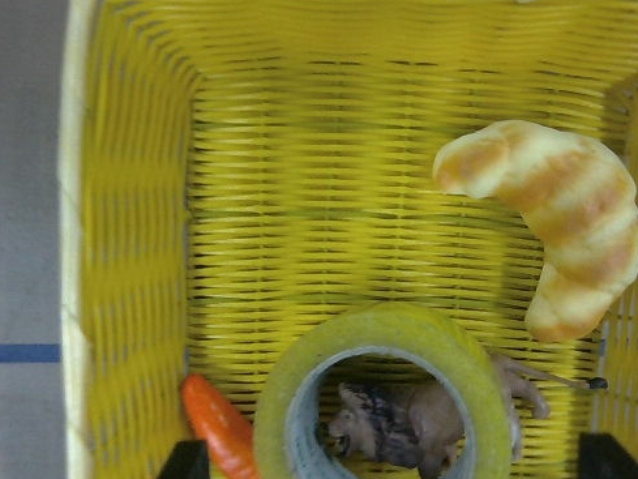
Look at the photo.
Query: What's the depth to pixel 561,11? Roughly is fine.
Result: 23 cm
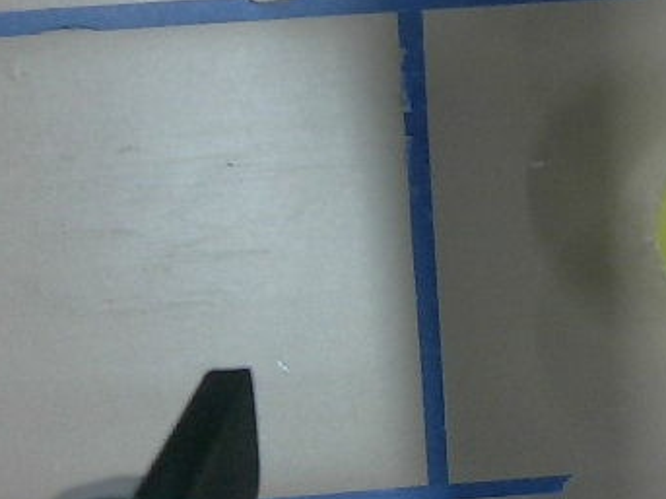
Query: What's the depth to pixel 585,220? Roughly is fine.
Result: 38 cm
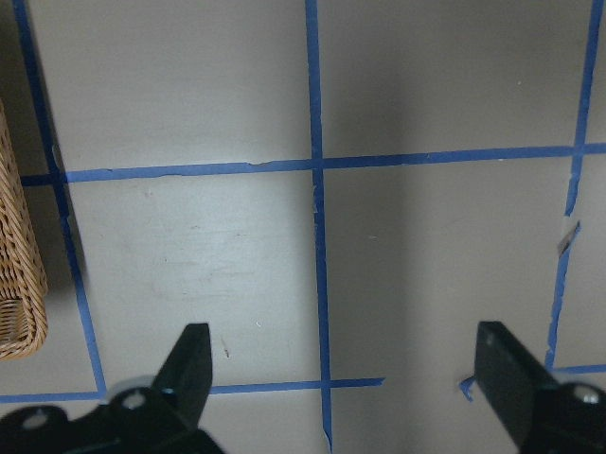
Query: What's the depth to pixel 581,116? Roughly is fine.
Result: 39 cm
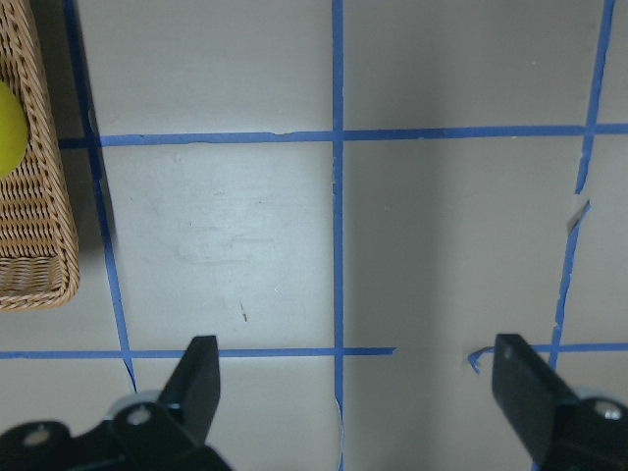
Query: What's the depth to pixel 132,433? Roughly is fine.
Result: 9 cm
